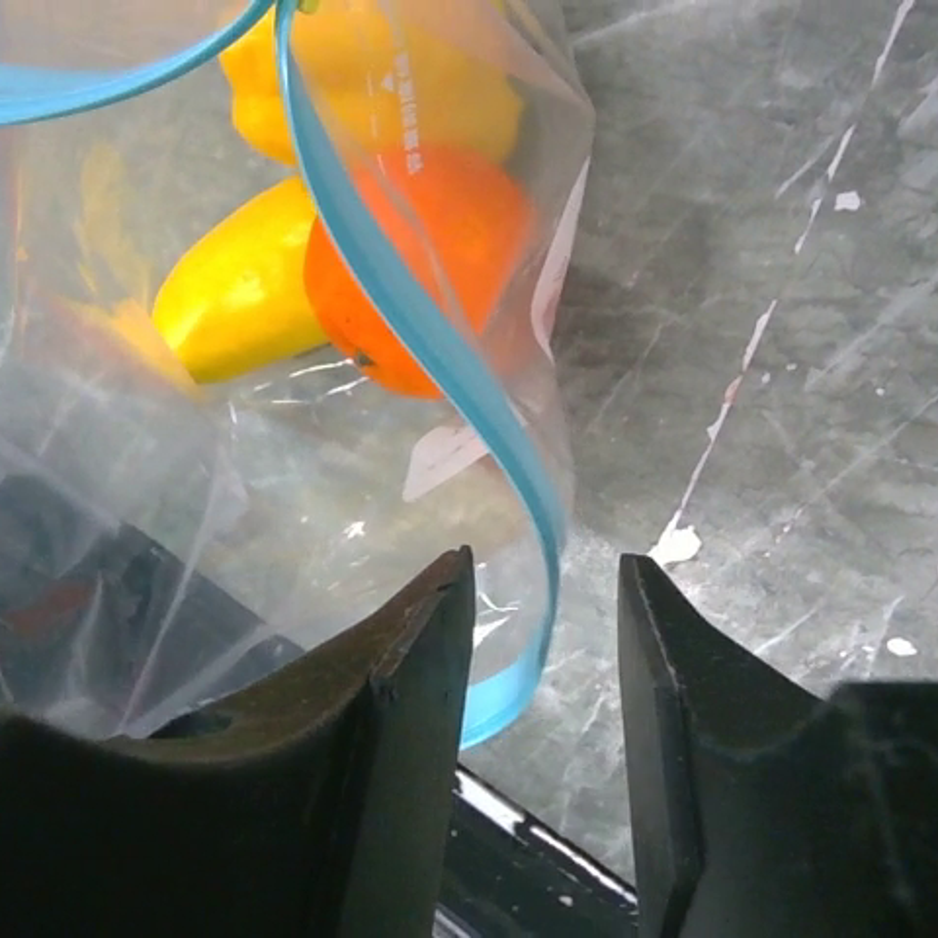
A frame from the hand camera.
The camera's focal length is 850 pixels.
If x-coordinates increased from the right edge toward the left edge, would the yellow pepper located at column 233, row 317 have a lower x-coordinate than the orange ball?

no

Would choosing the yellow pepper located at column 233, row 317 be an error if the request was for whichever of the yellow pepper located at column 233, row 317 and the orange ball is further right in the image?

yes

